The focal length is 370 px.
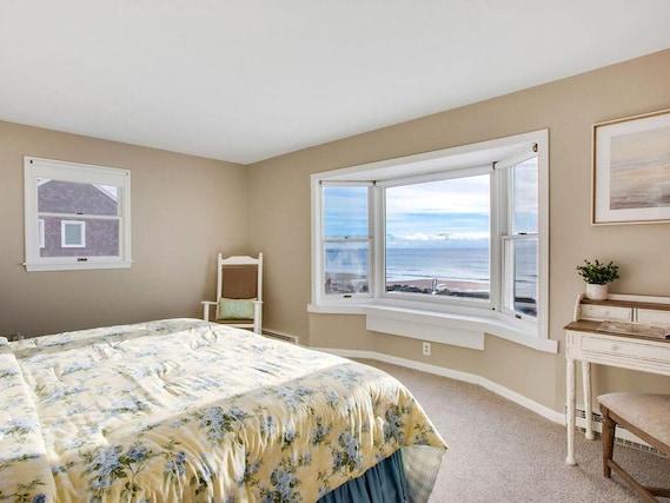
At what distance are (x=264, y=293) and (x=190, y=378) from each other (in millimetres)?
3157

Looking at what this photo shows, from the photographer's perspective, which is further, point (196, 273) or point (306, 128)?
point (196, 273)

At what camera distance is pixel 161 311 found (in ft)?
13.8

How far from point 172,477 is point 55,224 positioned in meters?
3.49

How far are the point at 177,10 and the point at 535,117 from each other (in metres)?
2.43

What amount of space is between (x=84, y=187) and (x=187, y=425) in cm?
345

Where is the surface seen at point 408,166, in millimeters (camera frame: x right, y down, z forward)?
(696, -814, 3629)

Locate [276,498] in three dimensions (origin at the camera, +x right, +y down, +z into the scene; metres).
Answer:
(-0.20, 0.82, 1.24)

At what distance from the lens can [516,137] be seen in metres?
2.86

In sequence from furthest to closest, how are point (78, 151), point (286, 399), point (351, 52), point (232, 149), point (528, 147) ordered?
point (232, 149) → point (78, 151) → point (528, 147) → point (351, 52) → point (286, 399)

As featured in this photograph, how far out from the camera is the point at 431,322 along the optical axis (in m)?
3.55

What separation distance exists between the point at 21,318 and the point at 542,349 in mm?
4346

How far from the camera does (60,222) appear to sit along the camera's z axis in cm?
355

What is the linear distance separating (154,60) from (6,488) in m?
2.25

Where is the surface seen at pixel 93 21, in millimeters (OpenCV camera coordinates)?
(-1224, -1163, 1846)

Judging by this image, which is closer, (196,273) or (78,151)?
(78,151)

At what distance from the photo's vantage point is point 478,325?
326 cm

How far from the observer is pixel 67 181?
3570mm

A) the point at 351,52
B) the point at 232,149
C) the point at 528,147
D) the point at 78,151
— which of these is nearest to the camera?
the point at 351,52

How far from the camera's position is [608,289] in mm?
2443

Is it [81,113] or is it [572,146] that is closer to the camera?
[572,146]

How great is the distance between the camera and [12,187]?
3.23 m

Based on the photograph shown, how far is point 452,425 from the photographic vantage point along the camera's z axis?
103 inches
